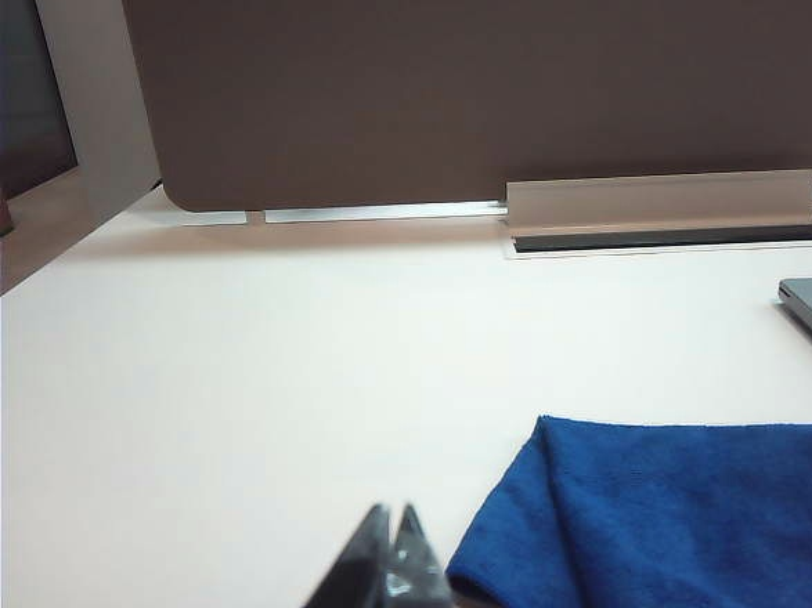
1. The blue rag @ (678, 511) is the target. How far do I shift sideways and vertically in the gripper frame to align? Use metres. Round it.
right by 0.12 m, down by 0.18 m
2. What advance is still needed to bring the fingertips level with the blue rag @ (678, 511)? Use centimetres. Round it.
16 cm
